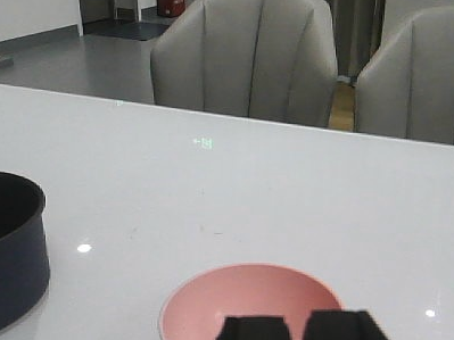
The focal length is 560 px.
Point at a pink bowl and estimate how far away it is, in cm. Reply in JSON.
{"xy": [239, 289], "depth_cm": 45.0}
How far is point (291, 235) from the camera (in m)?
0.620
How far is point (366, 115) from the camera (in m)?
1.255
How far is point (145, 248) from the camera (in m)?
0.584
